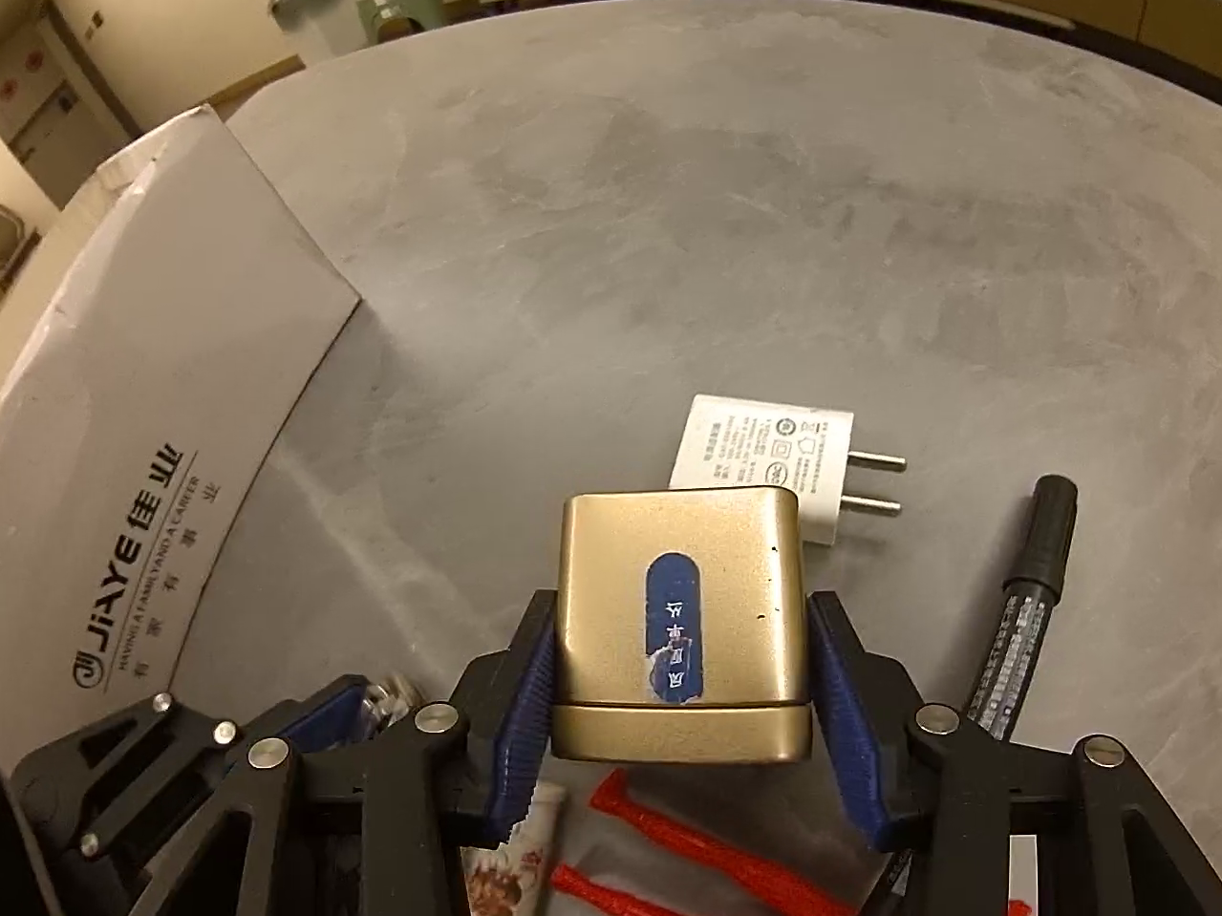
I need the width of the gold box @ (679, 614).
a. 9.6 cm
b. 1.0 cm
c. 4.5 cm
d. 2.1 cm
c
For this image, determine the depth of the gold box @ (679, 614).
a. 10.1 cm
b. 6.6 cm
a
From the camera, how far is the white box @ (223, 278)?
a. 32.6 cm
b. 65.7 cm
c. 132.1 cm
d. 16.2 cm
d
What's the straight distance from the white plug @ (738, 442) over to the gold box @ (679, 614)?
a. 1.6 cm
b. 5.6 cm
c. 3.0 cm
b
